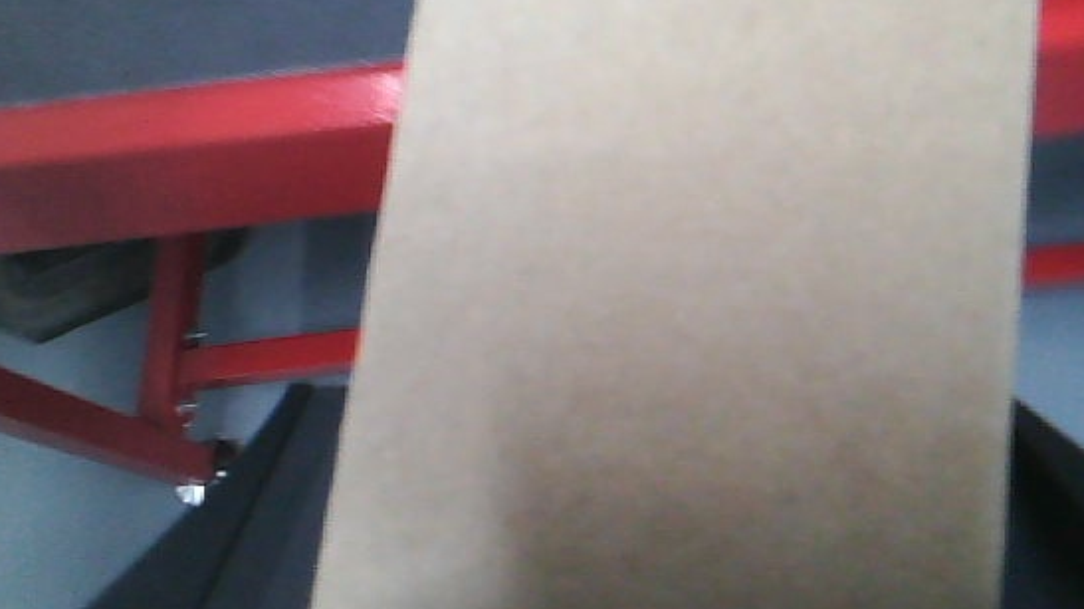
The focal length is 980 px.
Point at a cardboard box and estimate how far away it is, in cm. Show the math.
Pixel: (704, 233)
Edge pixels: (385, 190), (1024, 234)
Span in pixels = sqrt((1024 - 385)**2 + (234 - 190)**2) = 641 px
Real span ~ 5.6 cm
Distance from the camera = focal length * real span / span in pixels = 980 * 5.6 / 641 = 8.6 cm
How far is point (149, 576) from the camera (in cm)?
7.7
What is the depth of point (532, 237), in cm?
8.4
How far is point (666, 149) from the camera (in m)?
0.08
